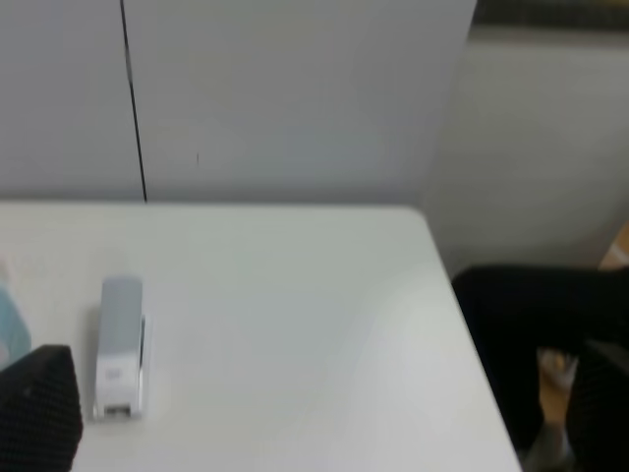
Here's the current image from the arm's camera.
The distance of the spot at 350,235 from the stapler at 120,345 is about 354 millimetres.
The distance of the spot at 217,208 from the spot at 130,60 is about 219 millimetres.
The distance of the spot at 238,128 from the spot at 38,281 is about 302 millimetres.
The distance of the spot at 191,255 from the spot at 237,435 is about 253 millimetres.
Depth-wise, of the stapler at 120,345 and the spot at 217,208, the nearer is the stapler at 120,345.
